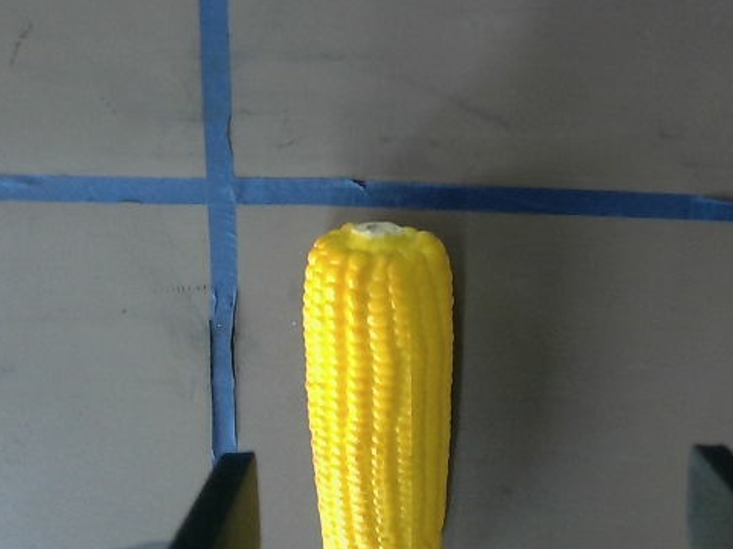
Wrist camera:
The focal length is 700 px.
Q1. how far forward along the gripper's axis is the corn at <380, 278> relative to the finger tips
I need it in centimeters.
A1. The corn at <380, 278>: 6.7 cm.

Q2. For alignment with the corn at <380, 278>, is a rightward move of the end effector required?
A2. no

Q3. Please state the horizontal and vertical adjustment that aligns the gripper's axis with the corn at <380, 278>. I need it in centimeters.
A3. You'd move 2.3 cm left and 3.0 cm up.

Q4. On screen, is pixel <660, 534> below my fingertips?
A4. Yes.

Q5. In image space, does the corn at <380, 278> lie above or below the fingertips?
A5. The corn at <380, 278> appears above the fingertips in the picture.

